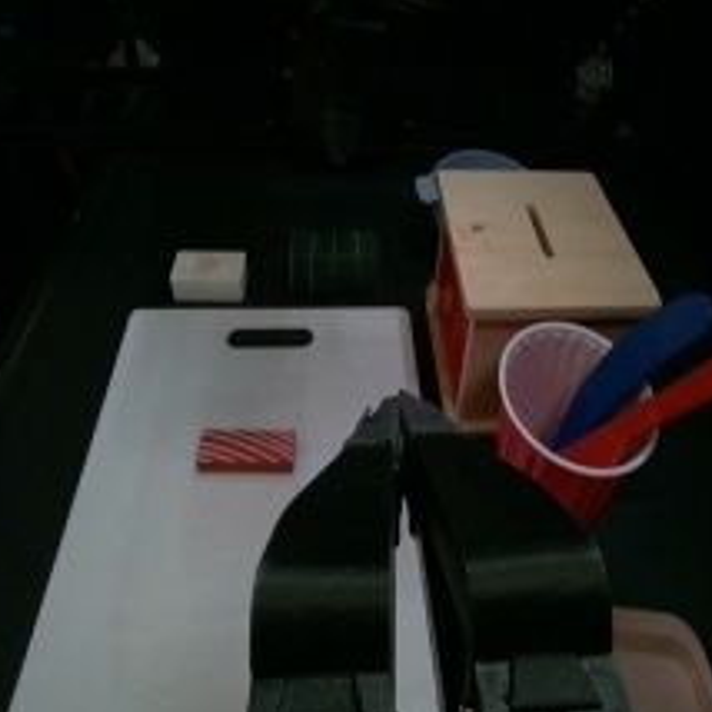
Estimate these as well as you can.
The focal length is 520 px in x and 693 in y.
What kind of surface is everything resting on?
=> A dark tabletop in a dim room
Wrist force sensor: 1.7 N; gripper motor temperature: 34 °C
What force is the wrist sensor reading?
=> The wrist force sensor reads 1.7 N.
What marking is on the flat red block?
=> Pale diagonal stripes
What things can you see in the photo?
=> There is a cutting board, some small blocks, a wooden box with a slot, a cup holding utensils, a bluish lid or container and part of a pale pinkish tray.
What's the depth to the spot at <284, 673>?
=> The camera sees the spot at <284, 673> at a depth of 7.2 centimeters.
